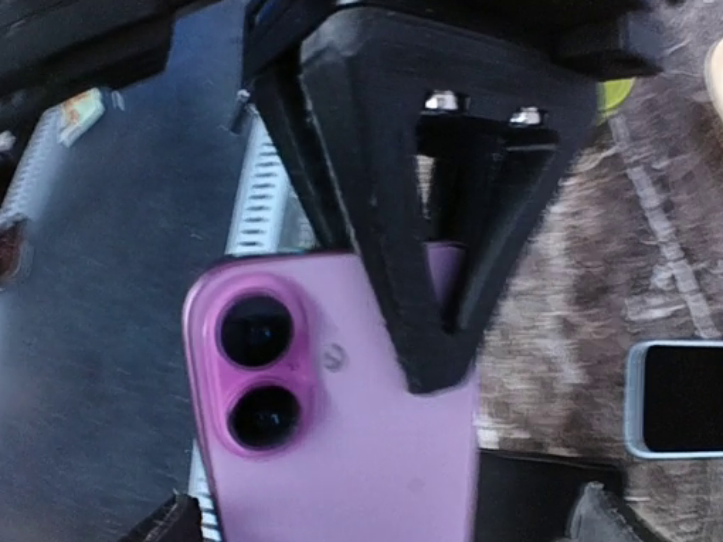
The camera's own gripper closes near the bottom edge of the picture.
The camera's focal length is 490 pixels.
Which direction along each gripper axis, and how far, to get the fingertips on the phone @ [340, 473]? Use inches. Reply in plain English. It needs 0.4in left, 0.2in up and 0.4in forward.
